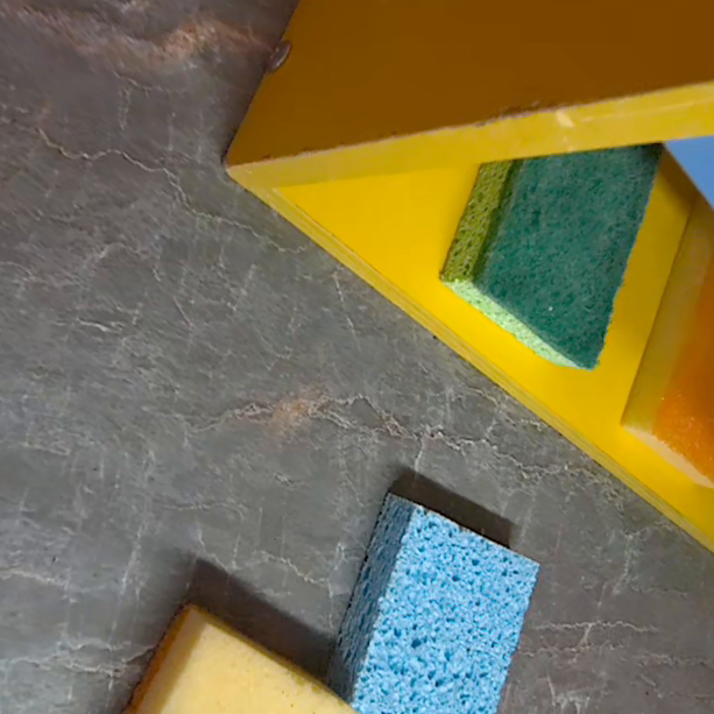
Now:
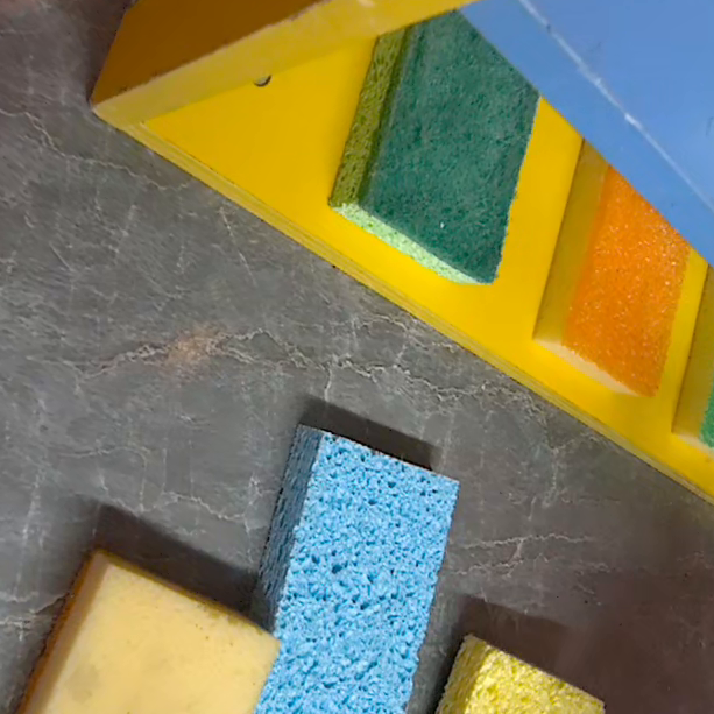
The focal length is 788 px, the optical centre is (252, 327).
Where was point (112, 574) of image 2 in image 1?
[208, 634]
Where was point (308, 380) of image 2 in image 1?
[400, 449]
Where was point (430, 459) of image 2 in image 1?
[509, 537]
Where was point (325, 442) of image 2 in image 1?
[416, 514]
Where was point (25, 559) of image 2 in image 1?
[121, 608]
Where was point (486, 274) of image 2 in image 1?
[587, 359]
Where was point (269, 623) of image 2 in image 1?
[347, 693]
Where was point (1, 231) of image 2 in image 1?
[130, 282]
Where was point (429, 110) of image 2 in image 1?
[548, 193]
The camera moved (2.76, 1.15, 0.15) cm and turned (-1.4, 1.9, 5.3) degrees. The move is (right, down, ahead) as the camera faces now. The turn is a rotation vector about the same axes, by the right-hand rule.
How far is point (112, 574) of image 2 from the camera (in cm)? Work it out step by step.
Match in image 1: (208, 634)
Lens distortion: small, but non-square pixels can throw off triangulation
Depth by eye ≈ 22.6 cm
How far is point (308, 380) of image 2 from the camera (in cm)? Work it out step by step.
Match in image 1: (400, 449)
Lens distortion: small, but non-square pixels can throw off triangulation
Depth by eye ≈ 28.8 cm
